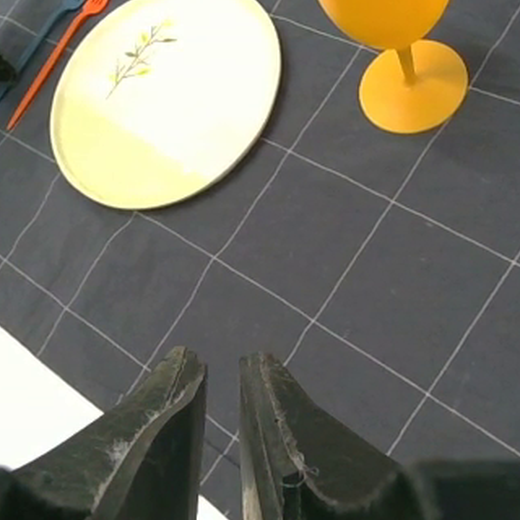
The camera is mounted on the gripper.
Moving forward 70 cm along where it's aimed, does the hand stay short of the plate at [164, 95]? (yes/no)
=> no
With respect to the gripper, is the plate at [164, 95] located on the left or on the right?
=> left
